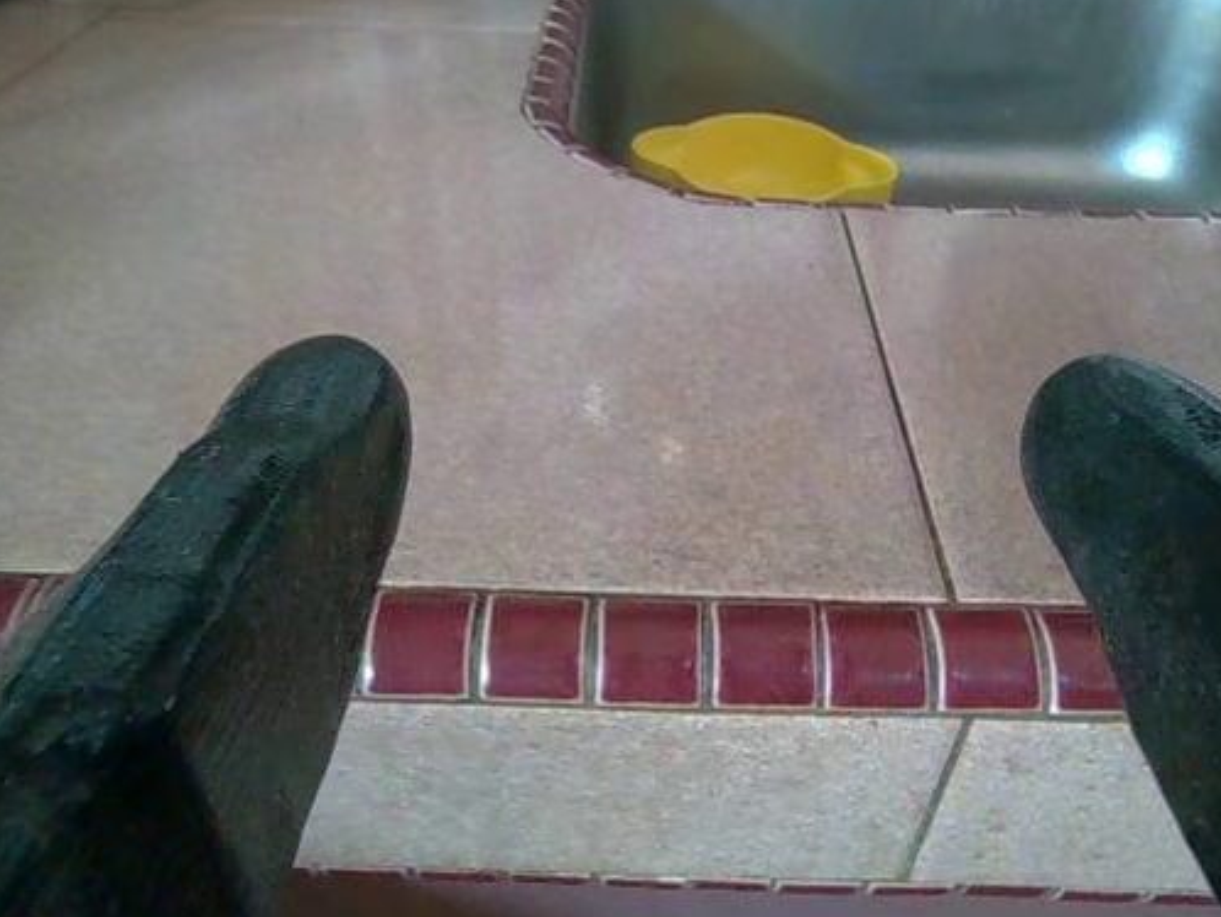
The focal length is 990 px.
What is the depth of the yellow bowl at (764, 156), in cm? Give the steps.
True span ≈ 14.4 cm
Edge pixels: (633, 149), (895, 164)
Span in the image = √((895 − 633)² + (164 − 149)²) = 262 px
Depth = focal length × true span ÷ span in the image = 990 × 14.4 ÷ 262 = 54.4 cm
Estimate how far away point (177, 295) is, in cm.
24.5
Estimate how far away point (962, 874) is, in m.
0.20
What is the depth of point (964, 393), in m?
0.22
